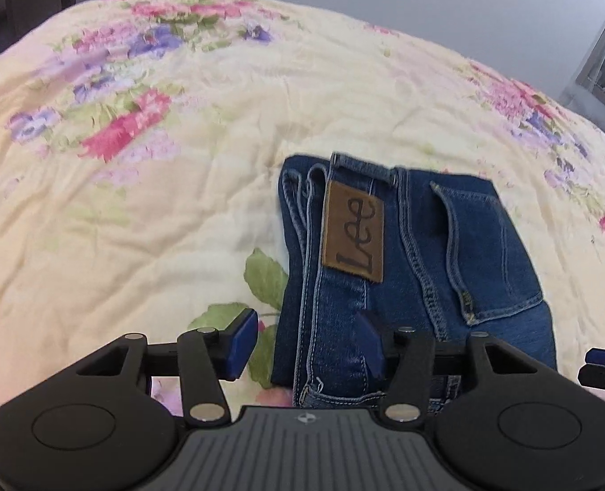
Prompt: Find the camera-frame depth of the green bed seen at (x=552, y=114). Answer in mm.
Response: not in the image

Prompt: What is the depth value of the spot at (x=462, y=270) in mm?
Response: around 259mm

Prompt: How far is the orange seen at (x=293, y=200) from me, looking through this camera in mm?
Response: no orange visible

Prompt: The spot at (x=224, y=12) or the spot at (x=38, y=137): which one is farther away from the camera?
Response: the spot at (x=224, y=12)

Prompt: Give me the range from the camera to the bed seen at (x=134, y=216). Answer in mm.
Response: around 242mm

